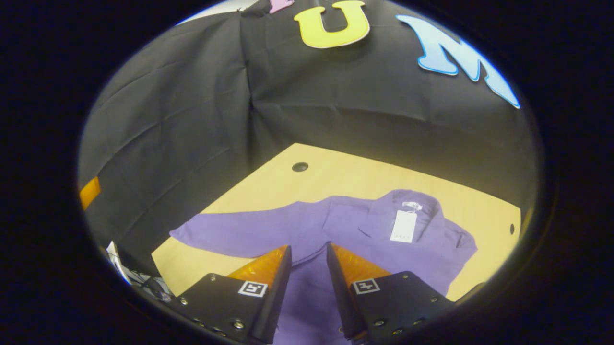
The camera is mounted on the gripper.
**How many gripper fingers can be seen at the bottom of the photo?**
Two fingers.

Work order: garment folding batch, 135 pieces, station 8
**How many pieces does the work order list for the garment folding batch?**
The work order lists 135 pieces.

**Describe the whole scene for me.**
A purple long-sleeved garment with a white tag near its collar is spread out on a pale wooden table. Dark fabric hangs behind the table, with large colourful letters at the top. A black and orange gripper reaches in from the bottom of the round, wide-angle view.

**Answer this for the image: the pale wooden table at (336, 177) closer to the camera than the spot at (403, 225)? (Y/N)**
N

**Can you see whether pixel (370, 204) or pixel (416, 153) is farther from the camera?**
pixel (416, 153)

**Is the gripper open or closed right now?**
The gripper is open, with a gap between its two fingers.

